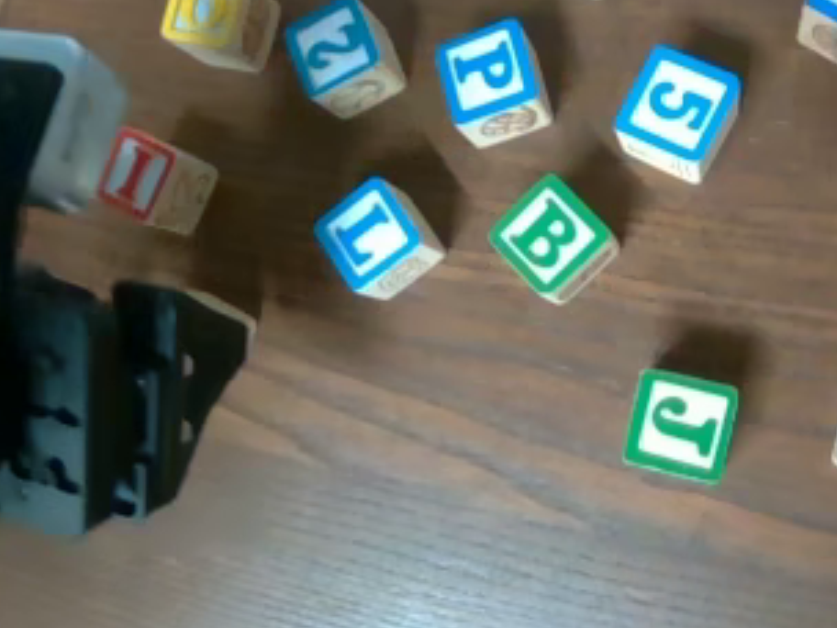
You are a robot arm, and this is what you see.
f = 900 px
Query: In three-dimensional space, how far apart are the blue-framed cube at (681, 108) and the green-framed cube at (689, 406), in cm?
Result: 9.3 centimetres
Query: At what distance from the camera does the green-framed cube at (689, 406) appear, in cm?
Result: 27.4 centimetres
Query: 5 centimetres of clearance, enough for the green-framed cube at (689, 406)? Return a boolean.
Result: true
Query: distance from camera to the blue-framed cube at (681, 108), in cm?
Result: 27.9 centimetres
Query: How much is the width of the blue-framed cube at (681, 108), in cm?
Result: 3.2 centimetres
